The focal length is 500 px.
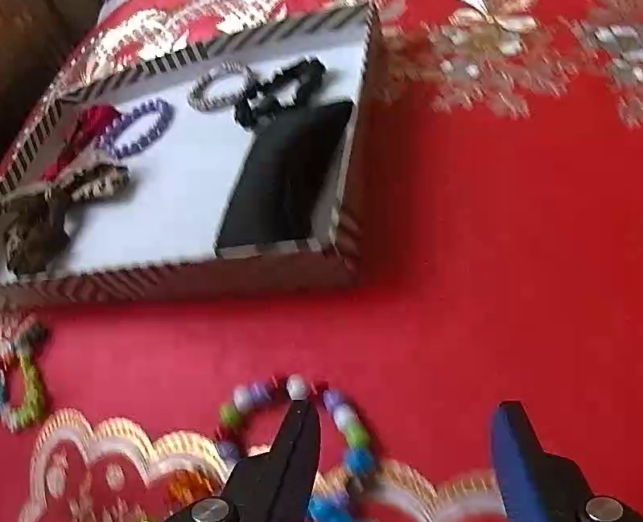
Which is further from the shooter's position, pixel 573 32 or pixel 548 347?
pixel 573 32

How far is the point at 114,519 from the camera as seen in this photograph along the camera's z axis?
0.206m

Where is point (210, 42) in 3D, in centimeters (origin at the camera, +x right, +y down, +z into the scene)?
(-9.6, -17.9, 37.5)

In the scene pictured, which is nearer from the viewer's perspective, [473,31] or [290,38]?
[473,31]

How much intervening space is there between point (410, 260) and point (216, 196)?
0.135 m

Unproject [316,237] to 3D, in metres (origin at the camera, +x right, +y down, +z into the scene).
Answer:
(-0.003, -0.012, 0.255)

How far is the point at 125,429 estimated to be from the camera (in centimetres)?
23.3

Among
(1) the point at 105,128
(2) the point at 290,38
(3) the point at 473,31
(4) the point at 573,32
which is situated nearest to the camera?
(4) the point at 573,32

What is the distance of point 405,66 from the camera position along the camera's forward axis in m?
0.328

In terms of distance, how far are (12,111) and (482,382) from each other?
0.747 m

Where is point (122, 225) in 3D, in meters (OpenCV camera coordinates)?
(-0.138, -0.025, 0.324)

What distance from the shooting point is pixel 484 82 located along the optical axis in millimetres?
292

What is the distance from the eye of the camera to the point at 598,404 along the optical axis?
0.541ft

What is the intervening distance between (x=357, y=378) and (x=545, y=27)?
0.288 m

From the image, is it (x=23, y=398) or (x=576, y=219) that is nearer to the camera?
(x=576, y=219)

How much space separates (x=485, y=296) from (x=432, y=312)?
25mm

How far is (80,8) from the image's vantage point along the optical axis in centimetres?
70.9

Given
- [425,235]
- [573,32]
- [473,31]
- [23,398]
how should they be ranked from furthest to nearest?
[473,31]
[573,32]
[23,398]
[425,235]

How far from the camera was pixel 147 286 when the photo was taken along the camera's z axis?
0.837 feet

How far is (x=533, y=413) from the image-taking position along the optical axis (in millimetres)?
173

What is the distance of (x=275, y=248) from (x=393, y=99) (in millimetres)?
152

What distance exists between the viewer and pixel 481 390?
186mm

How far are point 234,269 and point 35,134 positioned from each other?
0.325m
